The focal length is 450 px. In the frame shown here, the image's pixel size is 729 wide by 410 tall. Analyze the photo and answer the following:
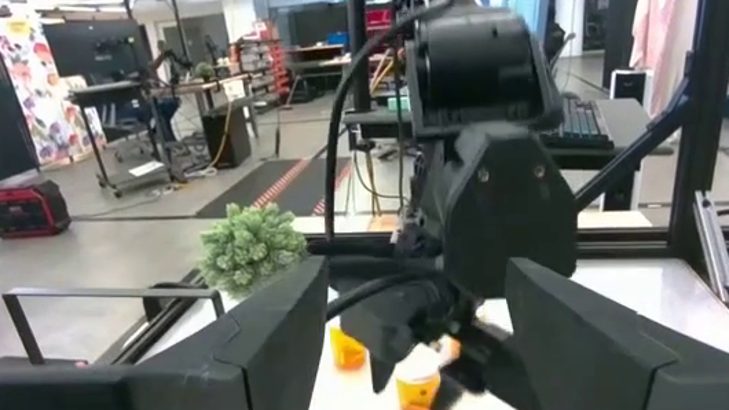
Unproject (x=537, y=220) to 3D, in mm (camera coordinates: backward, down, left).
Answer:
(-197, 7, -77)

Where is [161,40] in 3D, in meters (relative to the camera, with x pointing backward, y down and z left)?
(-4.806, -1.769, 2.180)

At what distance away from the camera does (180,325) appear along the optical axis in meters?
0.653

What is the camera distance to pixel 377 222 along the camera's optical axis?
0.889 m

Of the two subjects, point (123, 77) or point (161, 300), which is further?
point (123, 77)

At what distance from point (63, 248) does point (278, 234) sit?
10.913 ft

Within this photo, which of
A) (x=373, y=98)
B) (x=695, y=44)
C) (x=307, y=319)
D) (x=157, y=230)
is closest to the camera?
(x=307, y=319)

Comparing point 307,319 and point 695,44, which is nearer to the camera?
point 307,319

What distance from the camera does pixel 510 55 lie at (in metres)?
0.240

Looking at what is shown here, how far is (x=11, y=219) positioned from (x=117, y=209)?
0.744 meters

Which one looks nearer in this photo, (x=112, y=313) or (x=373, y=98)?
(x=373, y=98)

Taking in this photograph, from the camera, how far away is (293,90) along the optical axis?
520.6 centimetres

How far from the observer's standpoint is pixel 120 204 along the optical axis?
3910mm

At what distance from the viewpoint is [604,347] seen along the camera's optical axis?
6.7cm

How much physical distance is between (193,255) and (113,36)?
7.489 feet

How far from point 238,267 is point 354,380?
0.211 m

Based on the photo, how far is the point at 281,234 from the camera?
2.065 ft

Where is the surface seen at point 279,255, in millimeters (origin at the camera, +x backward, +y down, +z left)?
(-615, 69, 115)

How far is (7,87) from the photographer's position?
4423 millimetres

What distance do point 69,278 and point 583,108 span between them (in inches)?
118.11

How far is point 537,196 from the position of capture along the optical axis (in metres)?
0.196

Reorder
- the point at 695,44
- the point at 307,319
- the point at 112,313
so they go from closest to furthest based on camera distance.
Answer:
1. the point at 307,319
2. the point at 695,44
3. the point at 112,313

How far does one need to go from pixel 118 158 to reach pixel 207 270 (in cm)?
478.6
